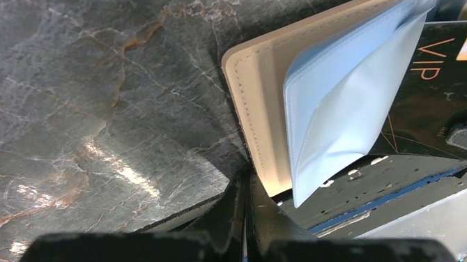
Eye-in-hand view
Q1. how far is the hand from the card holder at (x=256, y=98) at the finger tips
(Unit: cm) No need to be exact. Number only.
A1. 5

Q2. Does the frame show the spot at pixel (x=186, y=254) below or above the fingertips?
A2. Below.

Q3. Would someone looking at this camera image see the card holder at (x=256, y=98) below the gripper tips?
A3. Nope.

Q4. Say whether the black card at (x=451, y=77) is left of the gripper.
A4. Nope.

